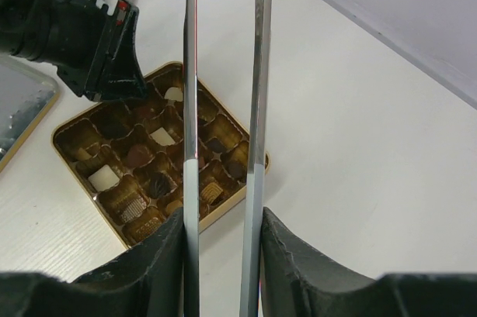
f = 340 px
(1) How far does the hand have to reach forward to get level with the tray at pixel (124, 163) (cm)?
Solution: 16.6 centimetres.
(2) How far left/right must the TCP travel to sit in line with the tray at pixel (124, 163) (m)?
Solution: 0.112 metres left.
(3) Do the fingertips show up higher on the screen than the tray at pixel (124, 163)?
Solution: No.
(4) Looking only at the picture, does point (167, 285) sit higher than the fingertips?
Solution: No.
